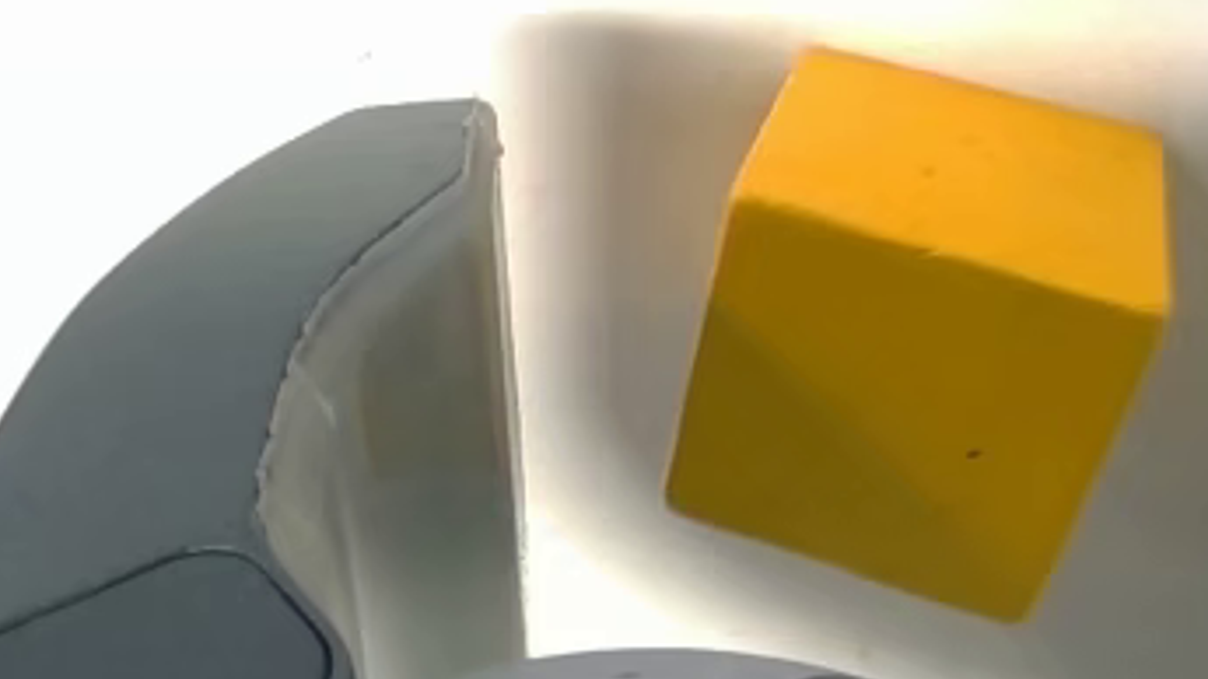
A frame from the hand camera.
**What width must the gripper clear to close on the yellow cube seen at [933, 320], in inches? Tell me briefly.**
Measured across, the yellow cube seen at [933, 320] comes to 1.5 inches.

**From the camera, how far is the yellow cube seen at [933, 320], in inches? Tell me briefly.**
The estimated depth of the yellow cube seen at [933, 320] from the camera is 5.0 inches.

